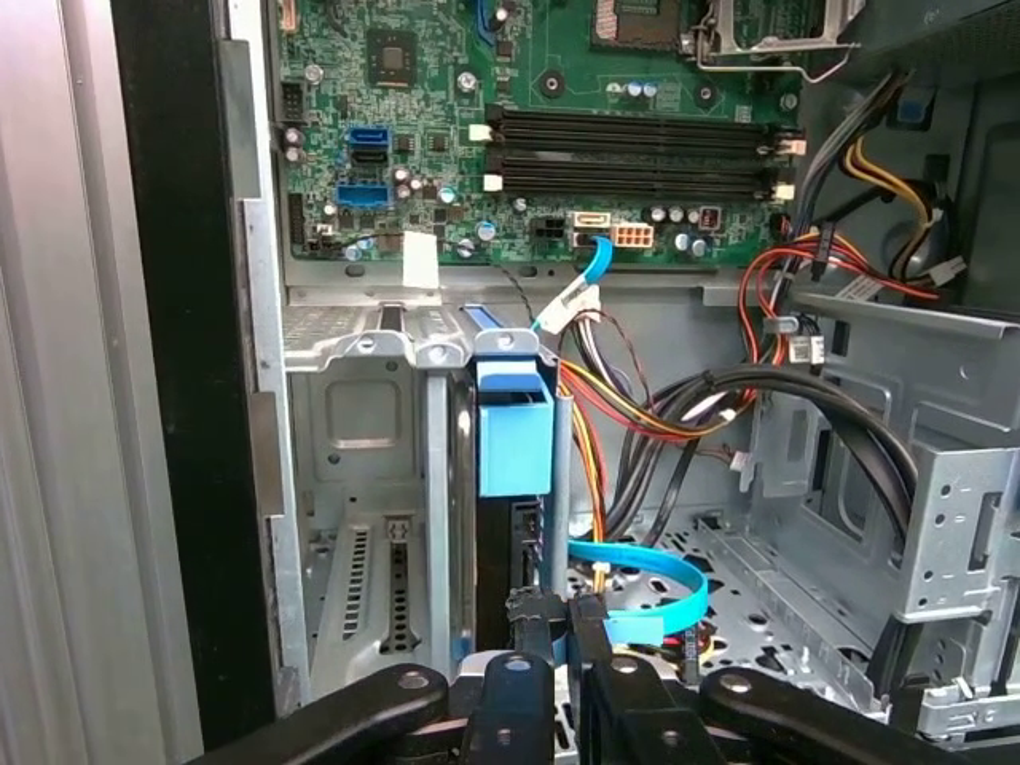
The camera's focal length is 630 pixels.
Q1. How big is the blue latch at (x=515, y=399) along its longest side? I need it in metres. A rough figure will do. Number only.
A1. 0.04

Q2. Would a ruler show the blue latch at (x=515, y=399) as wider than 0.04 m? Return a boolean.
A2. False

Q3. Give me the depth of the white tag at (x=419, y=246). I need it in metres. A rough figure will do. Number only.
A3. 0.25

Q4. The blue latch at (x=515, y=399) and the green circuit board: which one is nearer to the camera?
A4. blue latch

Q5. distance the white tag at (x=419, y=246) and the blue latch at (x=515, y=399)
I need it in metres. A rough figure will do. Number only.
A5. 0.10

